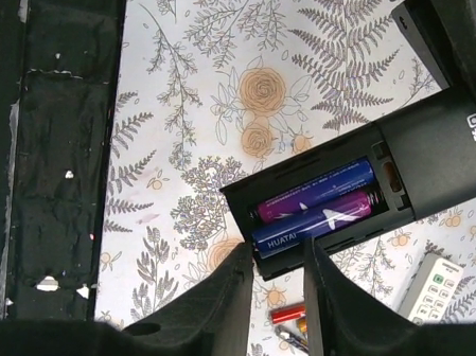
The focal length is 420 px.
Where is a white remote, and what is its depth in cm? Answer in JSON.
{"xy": [426, 300], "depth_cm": 39.4}
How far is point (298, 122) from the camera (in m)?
0.360
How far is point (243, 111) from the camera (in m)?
0.347
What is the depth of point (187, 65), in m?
0.332
